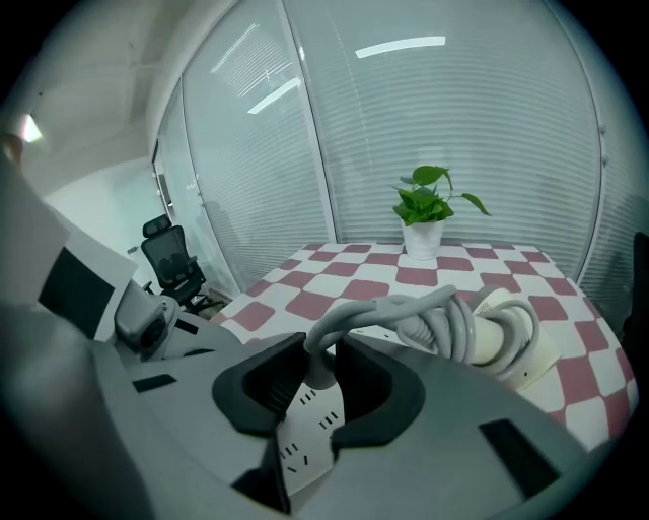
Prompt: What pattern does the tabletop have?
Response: It has a checkered pattern of dusty red and white squares.

Prompt: Which has the larger depth value, the spot at pixel x=323, y=141 or the table @ x=334, y=302?
Response: spot at pixel x=323, y=141

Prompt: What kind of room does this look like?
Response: An office

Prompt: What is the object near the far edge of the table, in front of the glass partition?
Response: A potted green plant

Prompt: Camera-to-spot at pixel x=256, y=234 range, in cm? Leave out the unit.
Response: 88.4

Prompt: In this picture, how far from the camera is the spot at pixel x=423, y=244, in cm? Leave out the unit.
Response: 32.3

